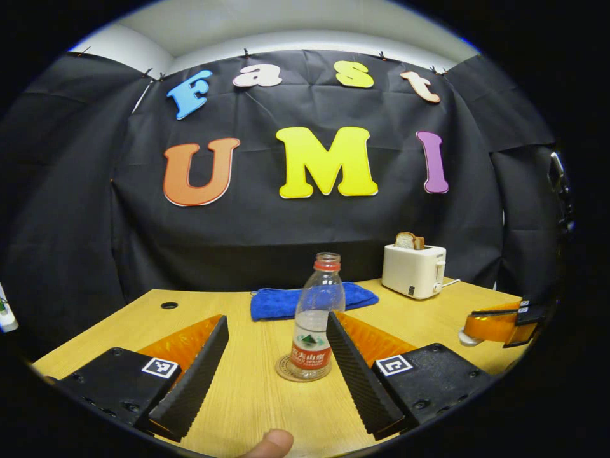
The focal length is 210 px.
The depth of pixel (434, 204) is 67.8 cm.
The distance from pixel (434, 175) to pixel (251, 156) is 68.9 cm.
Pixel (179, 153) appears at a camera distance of 59.4 cm.
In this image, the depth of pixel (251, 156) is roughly 61.9 cm.
